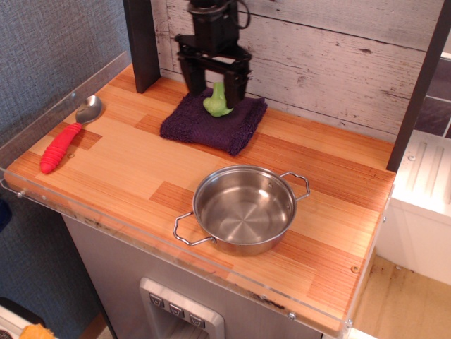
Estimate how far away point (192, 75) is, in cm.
50.1
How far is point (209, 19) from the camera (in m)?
0.43
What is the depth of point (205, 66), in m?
0.48
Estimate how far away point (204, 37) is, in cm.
45.0
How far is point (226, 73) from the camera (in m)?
0.46
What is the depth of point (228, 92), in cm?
47.2
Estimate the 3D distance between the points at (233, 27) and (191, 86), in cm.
8.5
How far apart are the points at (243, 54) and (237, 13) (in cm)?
4.9
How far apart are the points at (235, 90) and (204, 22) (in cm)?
7.7
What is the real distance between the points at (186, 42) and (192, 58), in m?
0.02
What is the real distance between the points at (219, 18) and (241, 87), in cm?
8.3
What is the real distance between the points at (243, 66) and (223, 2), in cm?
6.7
